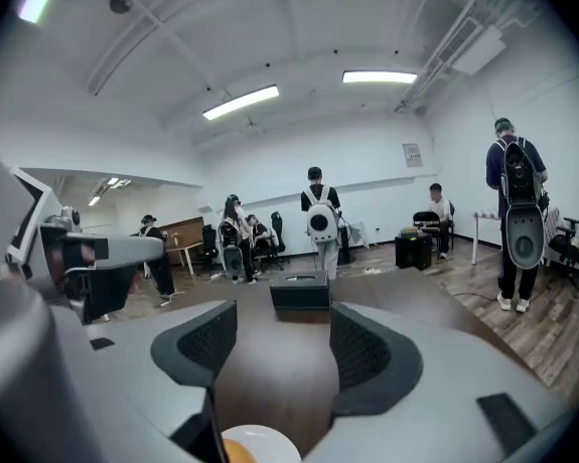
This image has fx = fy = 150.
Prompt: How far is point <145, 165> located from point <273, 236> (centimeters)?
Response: That's roughly 293.4cm.

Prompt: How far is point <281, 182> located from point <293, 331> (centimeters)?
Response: That's roughly 351.6cm.

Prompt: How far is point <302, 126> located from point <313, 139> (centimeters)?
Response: That's roughly 44.0cm.

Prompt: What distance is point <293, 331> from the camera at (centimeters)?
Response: It's 42.2cm away.

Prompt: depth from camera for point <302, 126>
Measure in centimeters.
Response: 325.9cm.

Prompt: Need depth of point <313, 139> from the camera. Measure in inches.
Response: It's 129.1in away.

